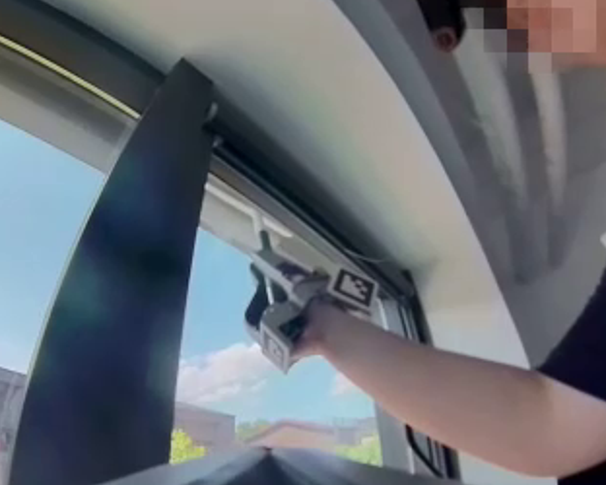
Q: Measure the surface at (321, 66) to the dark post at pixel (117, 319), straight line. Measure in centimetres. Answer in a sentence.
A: The actual distance between the surface at (321, 66) and the dark post at pixel (117, 319) is close to 53.4 centimeters.
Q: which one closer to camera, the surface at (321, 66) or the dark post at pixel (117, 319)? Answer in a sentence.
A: Comparing how far the surface at (321, 66) and the dark post at pixel (117, 319) are from the camera, the nearer is the dark post at pixel (117, 319).
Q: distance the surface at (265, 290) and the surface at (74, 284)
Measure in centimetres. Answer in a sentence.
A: The estimated distance from the surface at (74, 284) to the surface at (265, 290) is 30.4 centimeters.
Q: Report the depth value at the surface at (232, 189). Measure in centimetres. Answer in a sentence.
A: The camera is separated from the surface at (232, 189) by 54.8 centimeters.
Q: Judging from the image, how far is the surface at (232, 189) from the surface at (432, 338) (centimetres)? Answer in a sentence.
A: Measured point to point, the surface at (232, 189) and the surface at (432, 338) are 73.2 centimeters apart.
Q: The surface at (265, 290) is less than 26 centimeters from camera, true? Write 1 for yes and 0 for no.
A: 0
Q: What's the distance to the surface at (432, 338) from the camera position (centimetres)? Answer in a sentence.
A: The image puts the surface at (432, 338) at a depth of 85.9 centimeters.
